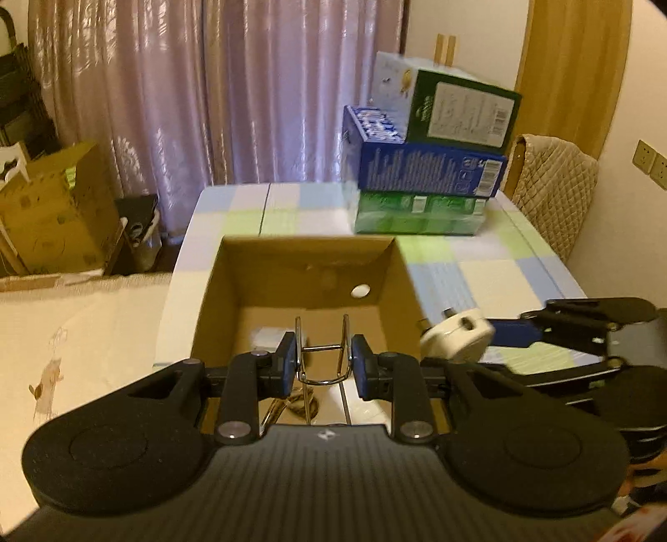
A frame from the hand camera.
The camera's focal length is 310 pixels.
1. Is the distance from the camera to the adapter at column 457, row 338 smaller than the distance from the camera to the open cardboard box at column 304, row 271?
Yep.
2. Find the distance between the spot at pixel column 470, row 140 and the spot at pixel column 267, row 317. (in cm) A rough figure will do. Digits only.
43
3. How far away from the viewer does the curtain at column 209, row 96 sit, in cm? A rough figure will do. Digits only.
118
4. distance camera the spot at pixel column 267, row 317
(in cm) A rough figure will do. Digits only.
43
